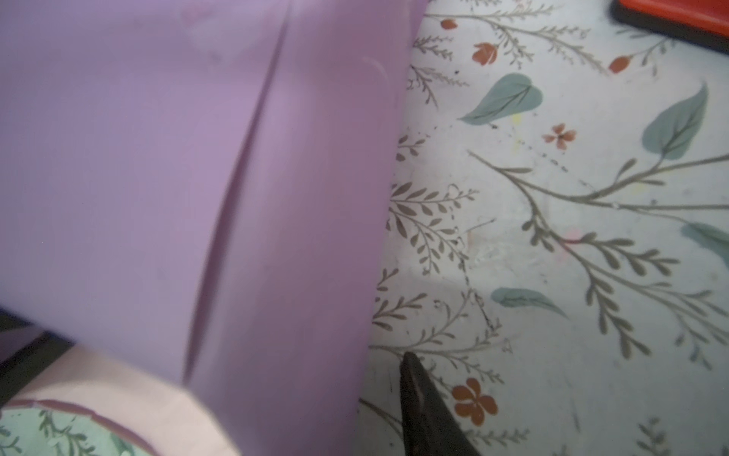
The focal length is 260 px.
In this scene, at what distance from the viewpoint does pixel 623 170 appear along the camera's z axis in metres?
0.097

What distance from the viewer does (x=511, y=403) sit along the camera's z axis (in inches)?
3.51

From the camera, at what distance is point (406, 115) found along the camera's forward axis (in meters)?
0.121

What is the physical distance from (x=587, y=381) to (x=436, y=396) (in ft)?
0.188

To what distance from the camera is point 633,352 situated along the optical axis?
8.5 centimetres

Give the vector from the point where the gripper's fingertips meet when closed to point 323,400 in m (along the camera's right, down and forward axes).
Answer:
(-0.014, 0.013, 0.001)

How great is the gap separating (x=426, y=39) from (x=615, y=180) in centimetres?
10.0

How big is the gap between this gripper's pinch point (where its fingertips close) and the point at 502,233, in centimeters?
7.4

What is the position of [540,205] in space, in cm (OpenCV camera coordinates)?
(7.0, -0.6, 10.0)

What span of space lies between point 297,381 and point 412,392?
49 millimetres

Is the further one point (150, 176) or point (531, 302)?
point (531, 302)

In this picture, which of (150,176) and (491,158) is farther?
(491,158)

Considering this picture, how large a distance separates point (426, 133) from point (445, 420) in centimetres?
10.0

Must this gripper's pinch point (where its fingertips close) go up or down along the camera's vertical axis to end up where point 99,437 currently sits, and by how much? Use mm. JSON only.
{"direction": "down", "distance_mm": 44}

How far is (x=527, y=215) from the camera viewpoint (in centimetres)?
10.1

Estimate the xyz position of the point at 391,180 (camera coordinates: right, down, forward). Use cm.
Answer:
(1.3, -1.7, 11.6)

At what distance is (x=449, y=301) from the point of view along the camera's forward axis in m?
0.100

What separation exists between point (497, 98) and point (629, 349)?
100mm

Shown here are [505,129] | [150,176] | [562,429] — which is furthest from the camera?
[505,129]

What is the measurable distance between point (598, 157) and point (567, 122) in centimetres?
1.8

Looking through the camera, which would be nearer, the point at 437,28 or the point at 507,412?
the point at 507,412

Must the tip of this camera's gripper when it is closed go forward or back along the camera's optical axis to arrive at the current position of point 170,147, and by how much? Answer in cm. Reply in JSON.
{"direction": "back", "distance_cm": 4.0}

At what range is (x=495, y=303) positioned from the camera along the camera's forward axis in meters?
0.097

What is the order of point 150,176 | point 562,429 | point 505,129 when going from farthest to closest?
point 505,129 > point 562,429 > point 150,176

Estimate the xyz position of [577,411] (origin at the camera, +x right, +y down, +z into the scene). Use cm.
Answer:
(7.2, 5.9, 8.5)

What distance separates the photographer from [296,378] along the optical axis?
0.101m

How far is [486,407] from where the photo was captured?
0.297 feet
